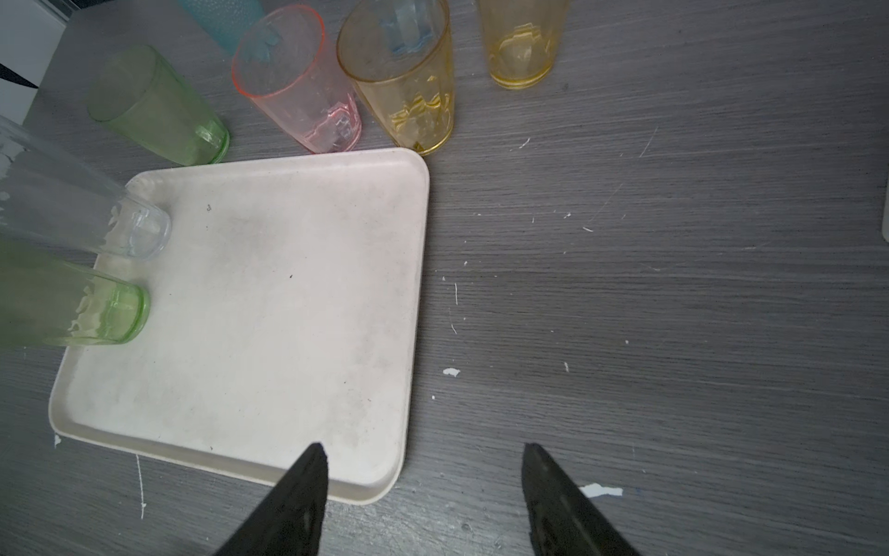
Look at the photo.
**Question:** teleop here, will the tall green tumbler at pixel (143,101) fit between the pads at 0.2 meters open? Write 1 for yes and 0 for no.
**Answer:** 1

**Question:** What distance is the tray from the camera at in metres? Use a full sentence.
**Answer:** The camera sees the tray at a depth of 0.275 meters.

